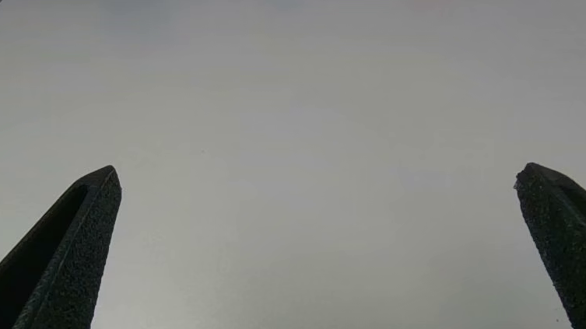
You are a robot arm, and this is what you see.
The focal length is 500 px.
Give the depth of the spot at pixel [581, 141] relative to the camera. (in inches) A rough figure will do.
I'd say 14 inches.
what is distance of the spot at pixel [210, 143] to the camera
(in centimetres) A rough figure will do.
Approximately 35 centimetres.
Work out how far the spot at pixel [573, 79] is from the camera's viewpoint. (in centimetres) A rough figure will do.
39 centimetres or so.
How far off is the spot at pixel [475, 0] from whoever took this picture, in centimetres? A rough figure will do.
47 centimetres, roughly.
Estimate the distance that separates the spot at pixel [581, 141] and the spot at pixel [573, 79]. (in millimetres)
Looks like 72 millimetres.
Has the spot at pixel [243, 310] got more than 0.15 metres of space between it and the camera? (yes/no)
yes
